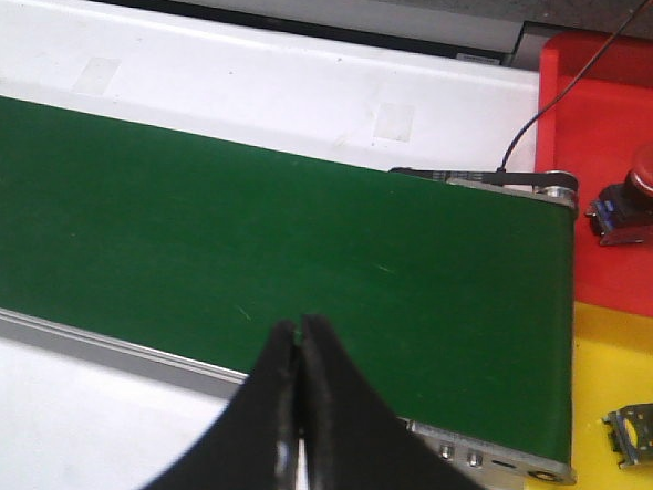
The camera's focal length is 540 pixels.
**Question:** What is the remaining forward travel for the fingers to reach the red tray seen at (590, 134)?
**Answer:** It's 13.6 inches.

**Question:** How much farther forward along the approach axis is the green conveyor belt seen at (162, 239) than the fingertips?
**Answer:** It's 8.1 inches.

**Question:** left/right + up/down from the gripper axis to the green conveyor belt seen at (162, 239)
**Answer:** You'd move 3.4 inches left and 2.4 inches down.

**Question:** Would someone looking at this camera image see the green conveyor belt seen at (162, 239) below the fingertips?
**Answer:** No.

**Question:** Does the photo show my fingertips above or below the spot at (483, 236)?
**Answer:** In the photo, the fingertips are below the spot at (483, 236).

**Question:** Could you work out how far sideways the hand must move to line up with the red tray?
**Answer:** Roughly 9.3 inches right.

